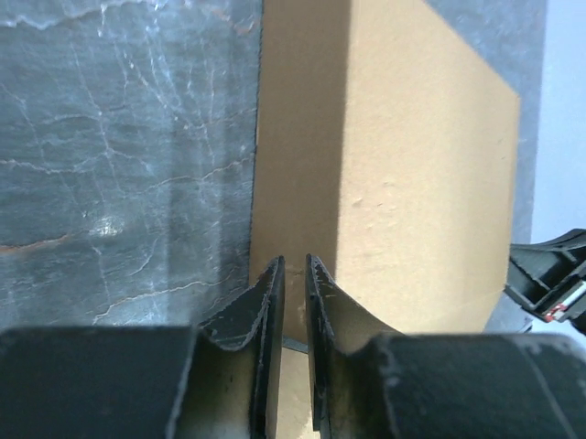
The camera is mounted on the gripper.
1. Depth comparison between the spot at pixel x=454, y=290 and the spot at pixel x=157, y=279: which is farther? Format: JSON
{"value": "spot at pixel x=454, y=290"}
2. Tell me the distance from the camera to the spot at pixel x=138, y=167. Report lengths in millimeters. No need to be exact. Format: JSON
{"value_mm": 151}
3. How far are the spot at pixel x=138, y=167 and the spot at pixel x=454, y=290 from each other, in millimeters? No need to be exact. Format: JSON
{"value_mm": 218}
